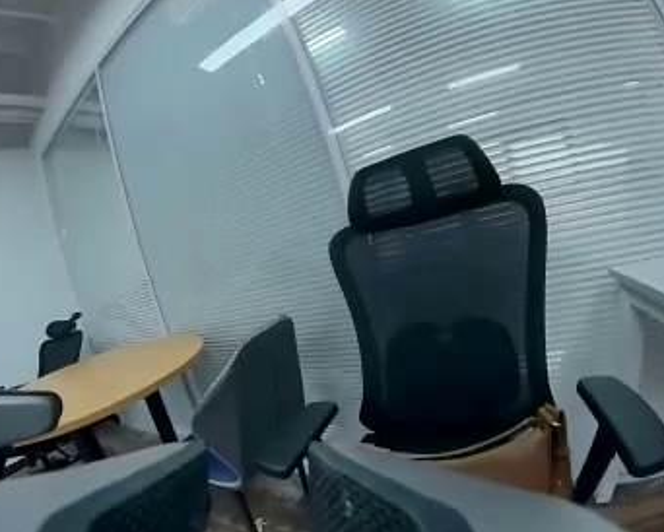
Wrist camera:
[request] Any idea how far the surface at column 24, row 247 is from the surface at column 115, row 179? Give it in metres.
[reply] 1.212 m or so.
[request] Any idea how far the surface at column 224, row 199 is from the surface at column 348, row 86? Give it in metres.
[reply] 0.596 m or so.
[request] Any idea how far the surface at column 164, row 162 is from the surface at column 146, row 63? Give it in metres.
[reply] 0.548 m or so.
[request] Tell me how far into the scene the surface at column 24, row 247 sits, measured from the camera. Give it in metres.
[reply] Close to 1.485 m.
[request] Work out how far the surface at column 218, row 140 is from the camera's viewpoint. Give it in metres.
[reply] 1.044 m from the camera.
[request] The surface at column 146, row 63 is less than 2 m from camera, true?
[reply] yes
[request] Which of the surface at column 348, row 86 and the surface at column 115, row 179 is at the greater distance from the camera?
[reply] My answer is the surface at column 115, row 179.
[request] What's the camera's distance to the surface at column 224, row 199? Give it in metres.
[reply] 1.078 m or so.
